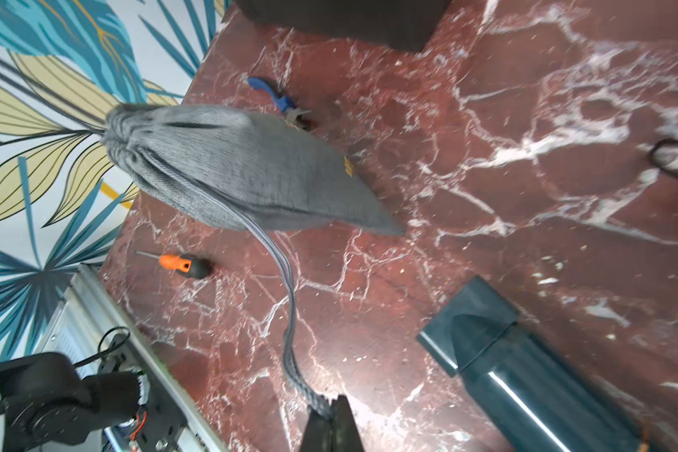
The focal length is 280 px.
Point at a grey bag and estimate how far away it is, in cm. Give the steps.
Position in the image: (267, 167)
Opposite edges: (250, 217), (259, 113)
Size in the image = sqrt((259 - 250)^2 + (217 - 113)^2) = 104 px
Real size: about 7.0 cm
Depth = focal length * real size / size in the image = 280 * 7.0 / 104 = 18.8 cm
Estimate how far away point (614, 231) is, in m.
0.22
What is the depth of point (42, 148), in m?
0.46
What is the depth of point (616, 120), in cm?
23.3
